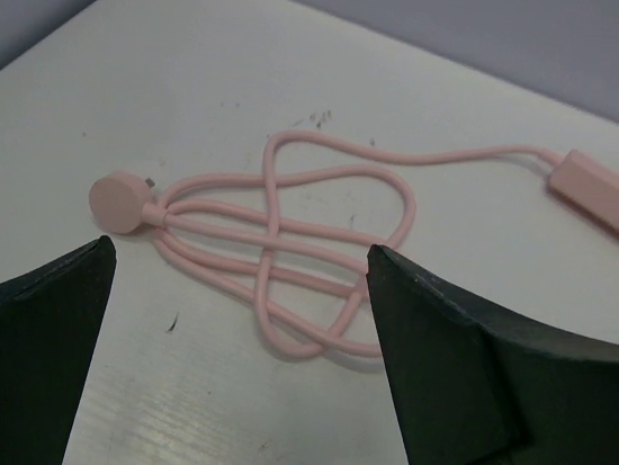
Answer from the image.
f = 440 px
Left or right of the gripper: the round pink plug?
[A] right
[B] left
B
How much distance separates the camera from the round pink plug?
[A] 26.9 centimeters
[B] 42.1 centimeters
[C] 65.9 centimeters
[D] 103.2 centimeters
A
